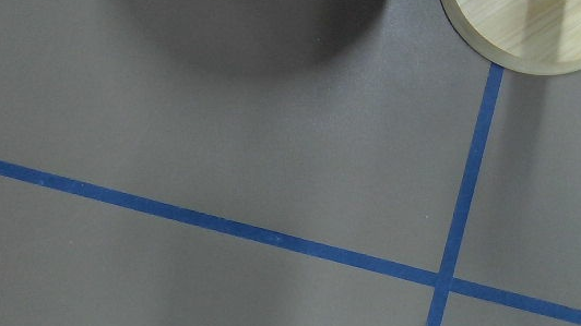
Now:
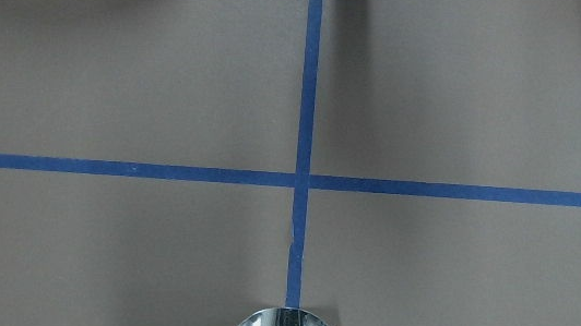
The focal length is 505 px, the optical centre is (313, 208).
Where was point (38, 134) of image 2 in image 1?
[188, 186]
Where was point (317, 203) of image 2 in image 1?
[455, 307]
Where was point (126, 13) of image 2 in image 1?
[296, 79]
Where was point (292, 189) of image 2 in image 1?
[432, 288]
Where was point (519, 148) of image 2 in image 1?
out of view
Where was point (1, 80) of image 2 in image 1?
[160, 124]
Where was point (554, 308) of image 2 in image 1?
out of view
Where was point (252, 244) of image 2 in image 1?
out of view
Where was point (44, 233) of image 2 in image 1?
[177, 287]
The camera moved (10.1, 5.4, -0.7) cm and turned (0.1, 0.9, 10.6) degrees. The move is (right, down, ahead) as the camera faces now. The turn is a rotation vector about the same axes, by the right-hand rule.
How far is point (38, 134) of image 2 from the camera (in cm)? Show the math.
Same point in image 1: (188, 186)
Lens distortion: small
With the camera's turn undone = (188, 186) rotated by (-0.1, -0.9, -10.6) degrees = (178, 211)
Shift in x = 178 - 38 = 140 px
Pixels from centre = 178 - 313 = -135 px
Depth = (focal length * move right - pixels from centre * move ahead) / shift = (505 * 10.1 - (-135) * (-0.7)) / 140 = (5100.5 - 94.5) / 140 = 5006 / 140 = 35.8 cm
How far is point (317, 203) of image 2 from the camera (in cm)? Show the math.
Same point in image 1: (455, 307)
Lens distortion: small
With the camera's turn undone = (455, 307) rotated by (-0.1, -0.9, -10.6) degrees = (462, 280)
Shift in x = 462 - 317 = 145 px
Pixels from centre = 462 - 313 = 149 px
Depth = (focal length * move right - pixels from centre * move ahead) / shift = (505 * 10.1 - 149 * (-0.7)) / 145 = (5100.5 - (-104.3)) / 145 = 5204.8 / 145 = 35.9 cm
